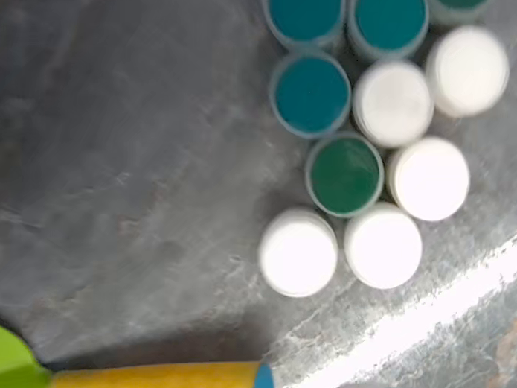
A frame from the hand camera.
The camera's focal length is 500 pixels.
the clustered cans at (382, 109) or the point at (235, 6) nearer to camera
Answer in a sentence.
Out of the clustered cans at (382, 109) and the point at (235, 6), closest to the camera is the clustered cans at (382, 109).
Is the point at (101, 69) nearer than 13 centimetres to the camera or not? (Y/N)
N
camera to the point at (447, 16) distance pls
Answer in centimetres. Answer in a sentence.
Measured from the camera, the point at (447, 16) is 20.4 centimetres away.
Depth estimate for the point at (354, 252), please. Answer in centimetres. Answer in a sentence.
The depth of the point at (354, 252) is 21.2 centimetres.
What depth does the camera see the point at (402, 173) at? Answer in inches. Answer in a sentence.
The camera sees the point at (402, 173) at a depth of 8.1 inches.
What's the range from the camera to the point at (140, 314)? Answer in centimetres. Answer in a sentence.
Looking through the camera, the point at (140, 314) is about 25.7 centimetres away.
